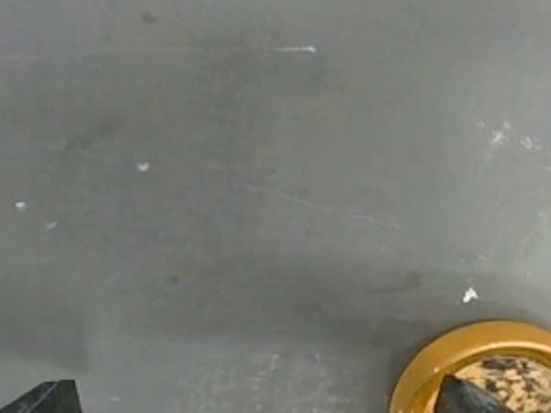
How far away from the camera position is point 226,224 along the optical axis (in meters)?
0.147

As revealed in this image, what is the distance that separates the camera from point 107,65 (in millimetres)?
139

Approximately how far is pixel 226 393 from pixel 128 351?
21 mm

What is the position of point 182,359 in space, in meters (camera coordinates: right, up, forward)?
(-0.018, -0.030, 0.156)

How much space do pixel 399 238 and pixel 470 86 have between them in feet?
0.094

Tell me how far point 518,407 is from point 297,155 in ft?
0.215

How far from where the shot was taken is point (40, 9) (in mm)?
137

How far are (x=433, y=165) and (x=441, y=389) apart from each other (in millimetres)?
41

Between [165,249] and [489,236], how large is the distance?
5.8 centimetres

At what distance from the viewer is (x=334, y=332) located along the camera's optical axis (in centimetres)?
15.3

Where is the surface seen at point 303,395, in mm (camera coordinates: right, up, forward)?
(5, -37, 157)

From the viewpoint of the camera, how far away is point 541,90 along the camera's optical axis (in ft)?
0.459

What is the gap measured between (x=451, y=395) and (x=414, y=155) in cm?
4.2

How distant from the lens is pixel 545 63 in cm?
13.9

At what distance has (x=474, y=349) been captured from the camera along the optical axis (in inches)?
5.89

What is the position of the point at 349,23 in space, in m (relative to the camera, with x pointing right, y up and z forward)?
(0.012, 0.029, 0.137)

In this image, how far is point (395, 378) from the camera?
0.156 metres

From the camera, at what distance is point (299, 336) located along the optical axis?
15.4cm
